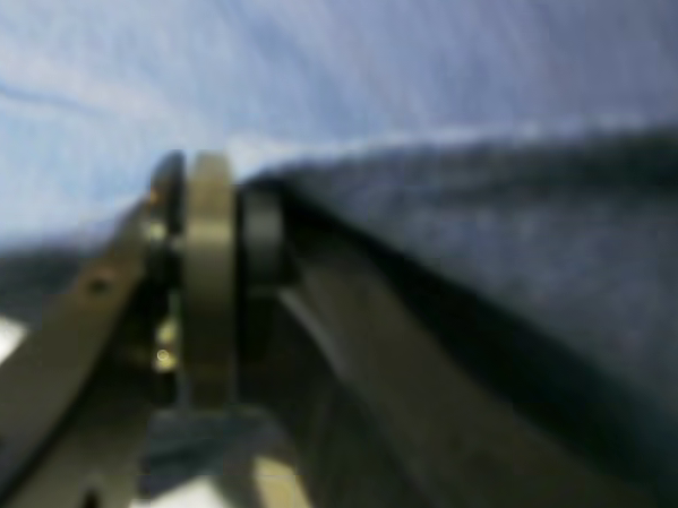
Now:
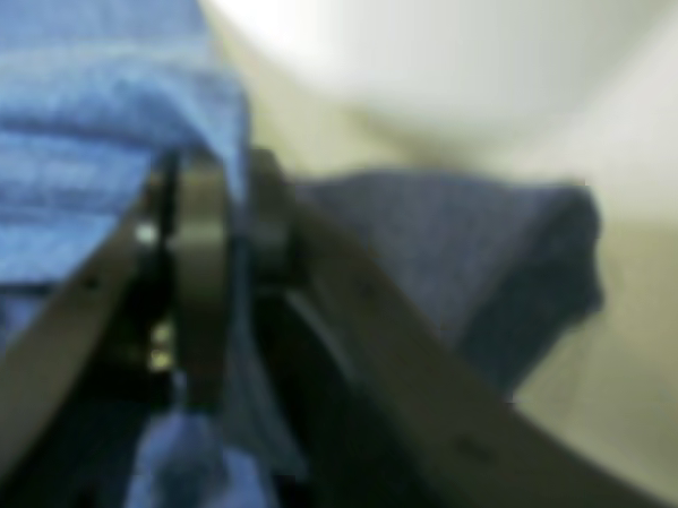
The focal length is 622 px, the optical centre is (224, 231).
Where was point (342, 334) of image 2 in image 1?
on the gripper
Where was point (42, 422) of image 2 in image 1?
on the gripper
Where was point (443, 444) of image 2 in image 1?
on the gripper
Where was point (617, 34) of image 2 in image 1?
out of view
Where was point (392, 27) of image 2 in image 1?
out of view
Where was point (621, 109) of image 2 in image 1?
out of view
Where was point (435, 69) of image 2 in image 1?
out of view
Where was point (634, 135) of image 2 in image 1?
out of view
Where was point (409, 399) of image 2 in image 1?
on the gripper
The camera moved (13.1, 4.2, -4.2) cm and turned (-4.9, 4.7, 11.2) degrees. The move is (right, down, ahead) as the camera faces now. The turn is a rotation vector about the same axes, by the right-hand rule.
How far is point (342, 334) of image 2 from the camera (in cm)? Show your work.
Same point in image 1: it moves with the camera, so can't triangulate
Depth by eye: about 7.4 cm
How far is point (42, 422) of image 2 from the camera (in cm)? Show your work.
Same point in image 1: it moves with the camera, so can't triangulate
Depth by eye: about 6.1 cm
